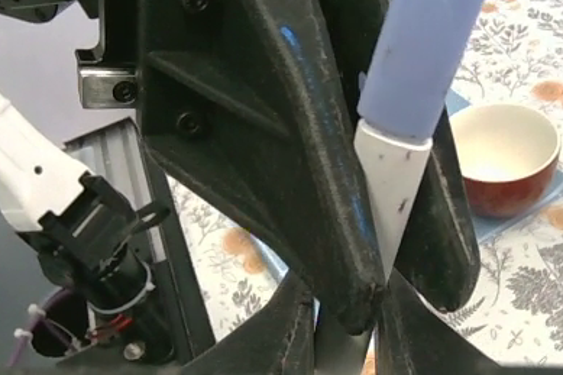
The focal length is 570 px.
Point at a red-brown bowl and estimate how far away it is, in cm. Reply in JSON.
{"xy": [507, 142], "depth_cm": 56.4}
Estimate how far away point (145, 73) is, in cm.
12.9
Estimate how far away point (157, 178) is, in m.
0.707
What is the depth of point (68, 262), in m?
0.471
